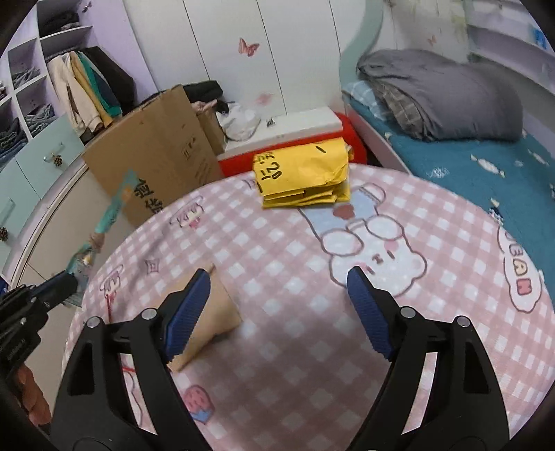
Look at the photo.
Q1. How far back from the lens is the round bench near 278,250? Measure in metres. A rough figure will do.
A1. 0.18 metres

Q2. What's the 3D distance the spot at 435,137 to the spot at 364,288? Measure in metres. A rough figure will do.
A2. 0.85 metres

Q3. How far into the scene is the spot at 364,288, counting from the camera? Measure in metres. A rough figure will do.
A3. 0.09 metres

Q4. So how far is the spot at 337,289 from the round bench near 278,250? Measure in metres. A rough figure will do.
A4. 0.06 metres

